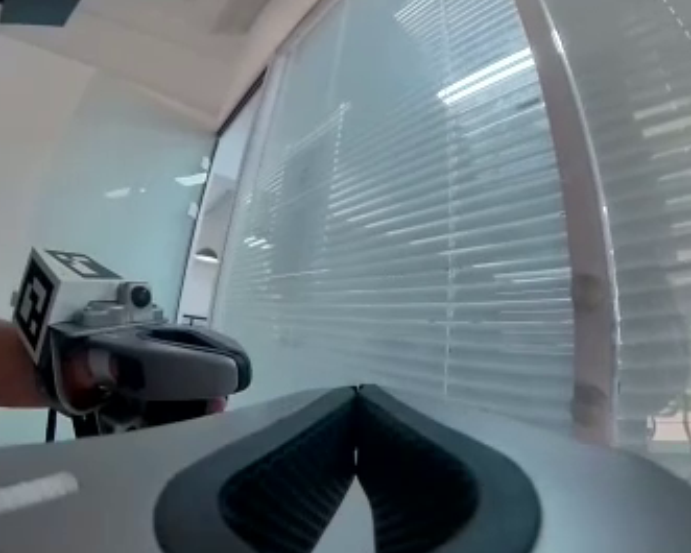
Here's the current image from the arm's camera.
The estimated depth of point (451, 347) from the camera is 357 millimetres.
The estimated depth of point (374, 195) from the camera is 506 millimetres.
The estimated depth of point (397, 88) from the camera is 497 millimetres.
The estimated depth of point (153, 132) from the camera is 1502 millimetres.
The estimated depth of point (353, 49) from the camera is 637 millimetres.
